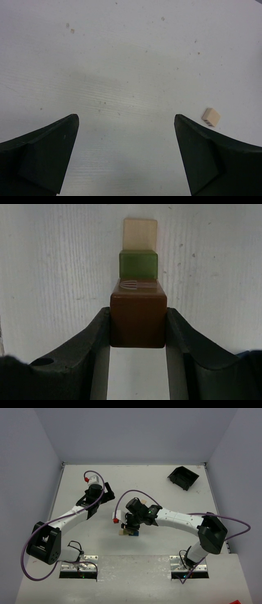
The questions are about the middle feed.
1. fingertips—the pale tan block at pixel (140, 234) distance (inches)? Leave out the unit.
4
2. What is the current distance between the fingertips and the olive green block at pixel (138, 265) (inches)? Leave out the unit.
2
